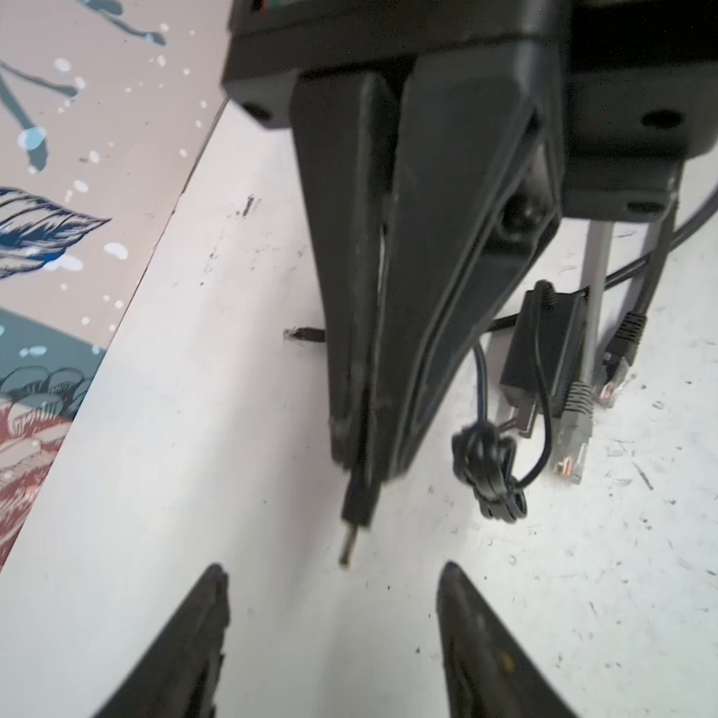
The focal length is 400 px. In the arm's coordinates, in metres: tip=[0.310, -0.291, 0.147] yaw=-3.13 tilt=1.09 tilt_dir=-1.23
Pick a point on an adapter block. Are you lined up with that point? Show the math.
Adapter block: at (547, 340)
Spot straight below the gripper: (472, 591)
Offset right in the picture ≈ 0.061 m
Offset up in the picture ≈ 0.099 m
Picture right, in the arm's axes = (cos(yaw), sin(yaw)) = (cos(-3.13), sin(-3.13)) = (-1.000, -0.012)
Picture up, in the arm's axes = (-sin(yaw), cos(yaw)) = (0.012, -1.000)
Move = offset right × picture right + offset up × picture up = 0.061 × (-1.000, -0.012) + 0.099 × (0.012, -1.000) = (-0.060, -0.100) m
Target = tip + move = (0.310, -0.291) + (-0.060, -0.100) = (0.250, -0.391) m
Length of the move = √((-0.060)² + (-0.100)²) = 0.117 m
Lined up (within 0.02 m)? 0.117 ≥ 0.02, so no
